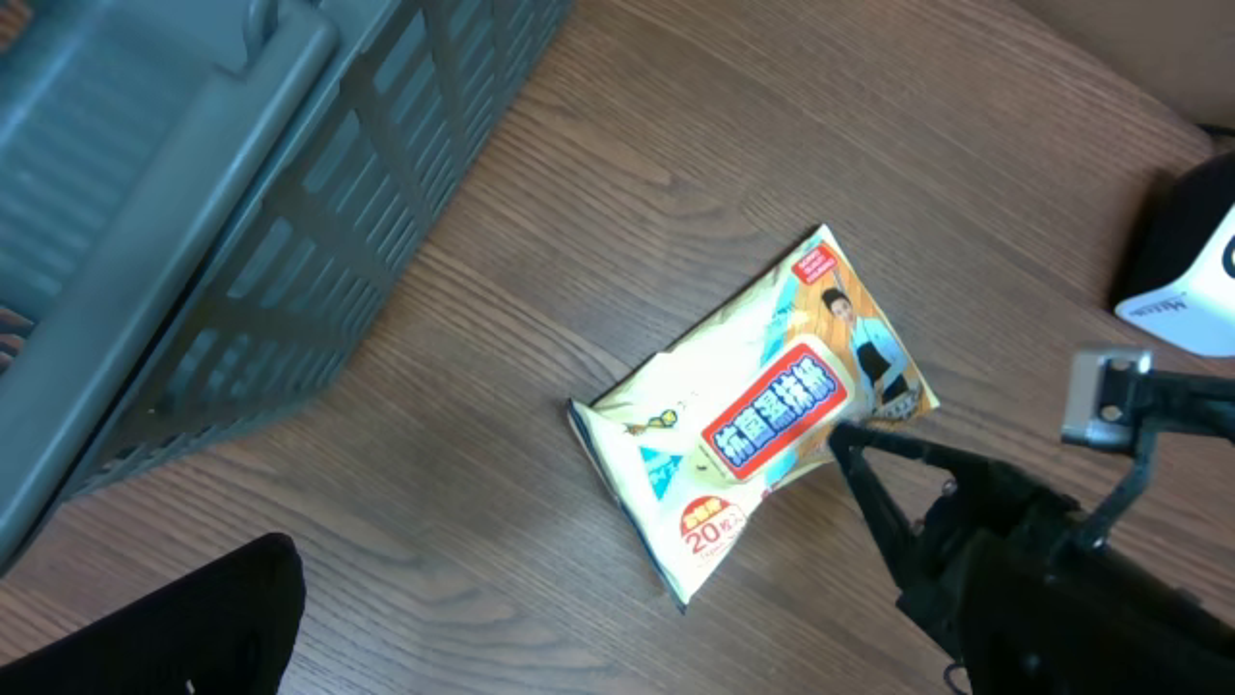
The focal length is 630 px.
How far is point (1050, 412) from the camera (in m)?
0.428
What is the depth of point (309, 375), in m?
0.295
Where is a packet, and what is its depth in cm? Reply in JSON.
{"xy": [709, 427], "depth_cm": 37.4}
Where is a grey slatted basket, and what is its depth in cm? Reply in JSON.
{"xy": [217, 317], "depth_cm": 16.5}
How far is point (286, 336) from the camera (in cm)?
22.9
